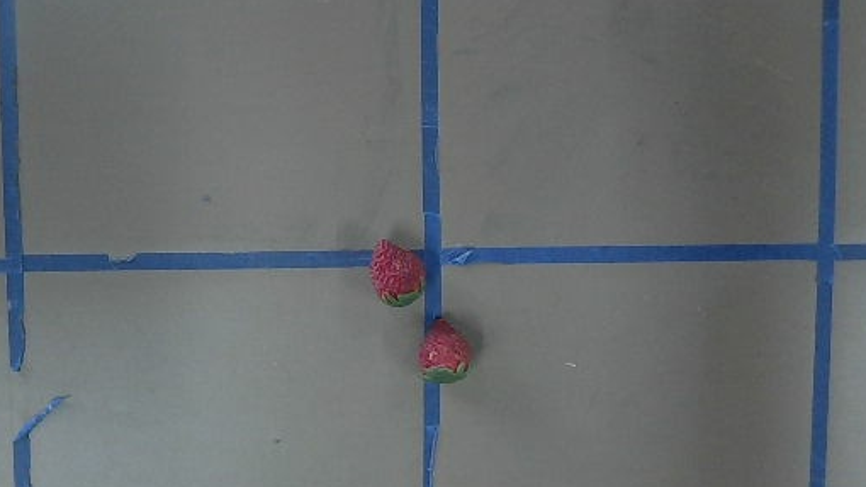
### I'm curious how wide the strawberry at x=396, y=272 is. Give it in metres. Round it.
0.03 metres

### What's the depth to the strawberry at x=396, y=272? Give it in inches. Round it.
17 inches

